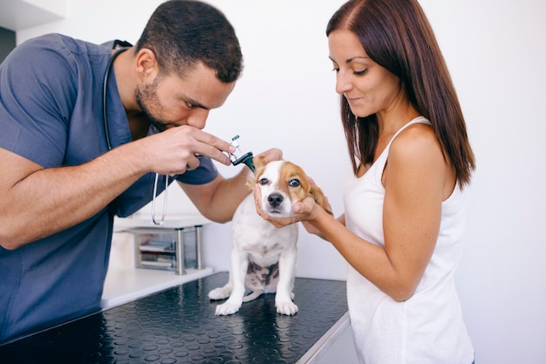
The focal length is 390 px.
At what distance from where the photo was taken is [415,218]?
0.74 m

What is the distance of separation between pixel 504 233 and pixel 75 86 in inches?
55.8

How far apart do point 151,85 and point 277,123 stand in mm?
756

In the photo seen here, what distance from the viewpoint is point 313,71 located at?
5.30 feet

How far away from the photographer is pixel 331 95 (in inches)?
62.3

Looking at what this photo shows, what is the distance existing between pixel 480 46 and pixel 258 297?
117 centimetres

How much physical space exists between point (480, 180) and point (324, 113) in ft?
2.08

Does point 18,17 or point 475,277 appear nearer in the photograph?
point 475,277

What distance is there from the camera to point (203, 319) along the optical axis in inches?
43.5

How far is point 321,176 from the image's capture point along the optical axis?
1.61 meters

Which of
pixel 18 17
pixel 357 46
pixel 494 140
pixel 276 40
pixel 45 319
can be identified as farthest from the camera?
pixel 18 17

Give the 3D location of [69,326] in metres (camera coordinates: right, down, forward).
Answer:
(-0.55, 0.39, 1.04)

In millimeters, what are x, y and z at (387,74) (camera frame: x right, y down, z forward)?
(251, -235, 845)

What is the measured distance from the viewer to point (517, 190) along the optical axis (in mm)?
1325

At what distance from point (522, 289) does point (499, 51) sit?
825 mm

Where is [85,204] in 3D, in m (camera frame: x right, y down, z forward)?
(-0.42, 0.05, 0.87)

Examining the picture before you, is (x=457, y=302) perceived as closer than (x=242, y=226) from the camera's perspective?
Yes

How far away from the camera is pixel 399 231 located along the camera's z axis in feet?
2.49

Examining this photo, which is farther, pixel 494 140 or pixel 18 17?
pixel 18 17

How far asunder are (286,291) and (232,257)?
0.67ft

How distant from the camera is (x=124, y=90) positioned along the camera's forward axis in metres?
1.09

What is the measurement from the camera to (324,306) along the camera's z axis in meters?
1.22

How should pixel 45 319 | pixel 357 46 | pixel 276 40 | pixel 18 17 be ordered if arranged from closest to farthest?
pixel 357 46 < pixel 45 319 < pixel 276 40 < pixel 18 17
